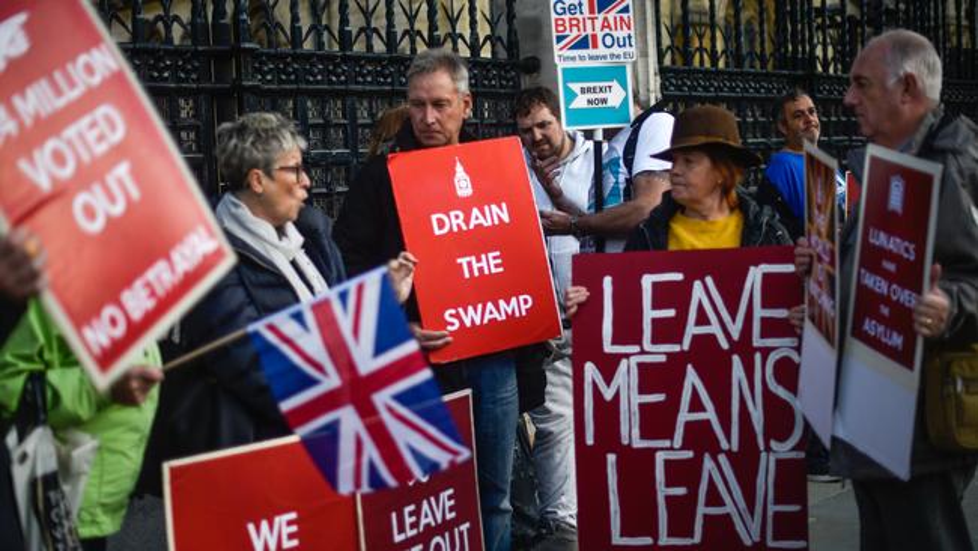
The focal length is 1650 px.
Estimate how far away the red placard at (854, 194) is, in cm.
497.3
